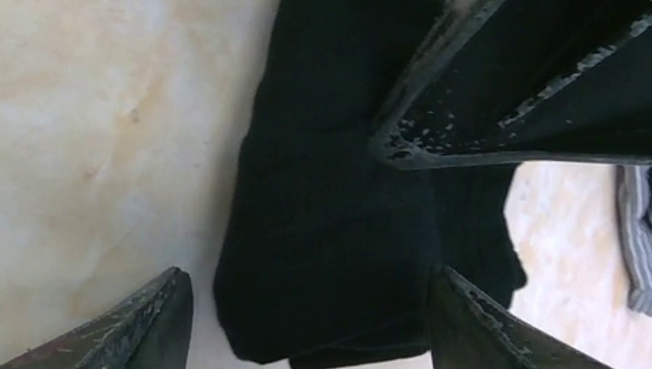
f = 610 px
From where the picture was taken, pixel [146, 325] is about eleven centimetres away.
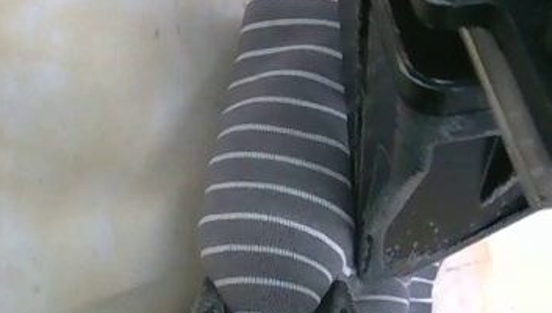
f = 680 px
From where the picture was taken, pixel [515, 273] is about twenty-seven centimetres away.
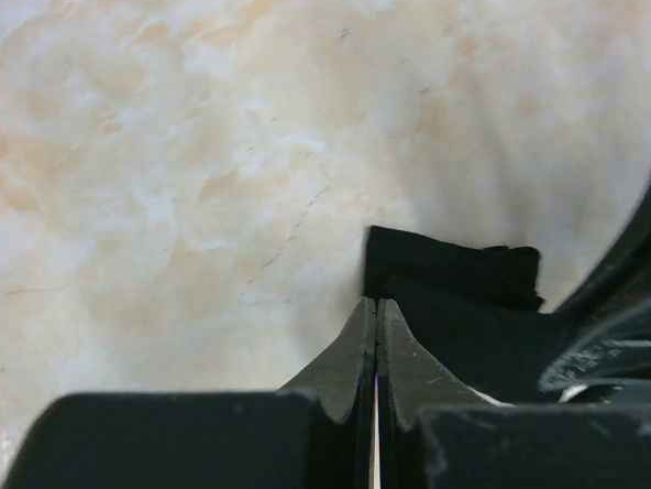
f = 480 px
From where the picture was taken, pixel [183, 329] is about twenty-one centimetres away.
